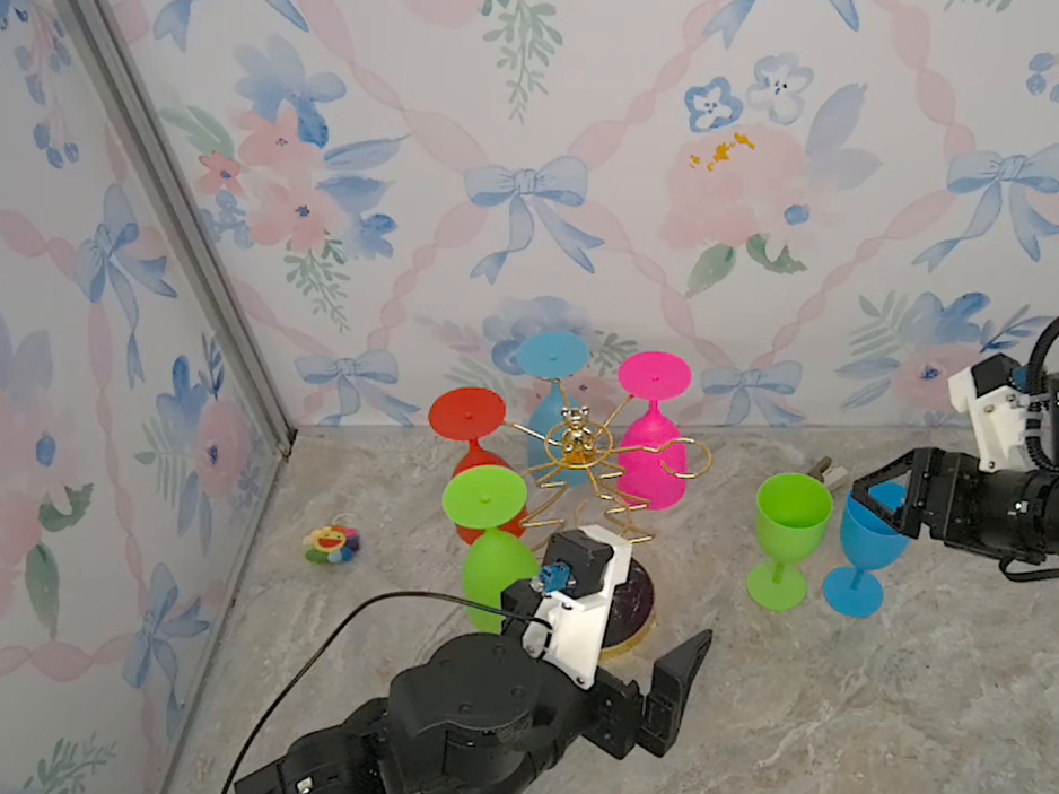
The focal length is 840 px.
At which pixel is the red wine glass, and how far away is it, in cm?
(471, 413), 82.7 cm
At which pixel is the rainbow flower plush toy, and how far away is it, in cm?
(327, 543), 108.5 cm
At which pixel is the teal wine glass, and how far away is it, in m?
(552, 357), 0.881 m
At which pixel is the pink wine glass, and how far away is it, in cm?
(653, 448), 81.3 cm
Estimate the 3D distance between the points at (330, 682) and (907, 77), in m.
0.923
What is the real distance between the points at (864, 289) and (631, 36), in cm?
42.6
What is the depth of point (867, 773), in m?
0.915
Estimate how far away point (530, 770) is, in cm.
42.7
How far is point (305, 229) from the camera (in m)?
1.018
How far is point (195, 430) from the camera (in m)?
1.056
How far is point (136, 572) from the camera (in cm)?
91.6
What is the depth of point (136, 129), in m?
0.884
